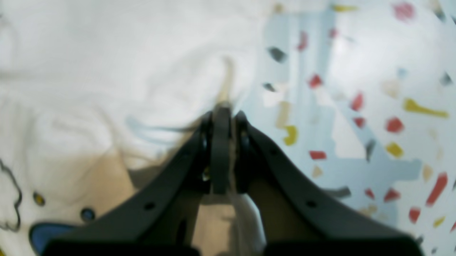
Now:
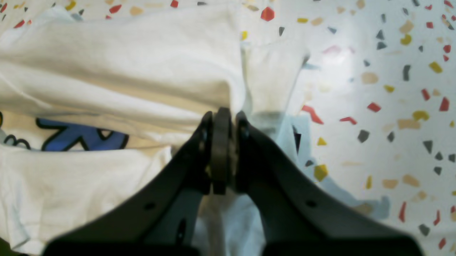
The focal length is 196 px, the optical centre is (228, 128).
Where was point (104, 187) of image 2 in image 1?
out of view
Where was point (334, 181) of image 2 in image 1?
out of view
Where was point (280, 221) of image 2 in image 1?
on the gripper
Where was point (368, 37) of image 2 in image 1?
out of view
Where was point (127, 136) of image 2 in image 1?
out of view
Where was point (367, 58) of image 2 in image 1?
out of view
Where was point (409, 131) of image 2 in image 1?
out of view
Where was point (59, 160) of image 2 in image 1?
out of view
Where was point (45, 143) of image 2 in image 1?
out of view
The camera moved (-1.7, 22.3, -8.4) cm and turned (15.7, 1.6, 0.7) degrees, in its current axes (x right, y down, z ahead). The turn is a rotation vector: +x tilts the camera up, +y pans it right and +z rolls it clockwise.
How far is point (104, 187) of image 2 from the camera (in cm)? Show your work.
In image 1: out of view, so can't triangulate
Estimated depth: about 13.2 cm
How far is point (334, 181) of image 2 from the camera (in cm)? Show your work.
In image 1: out of view, so can't triangulate
Estimated depth: about 15.4 cm
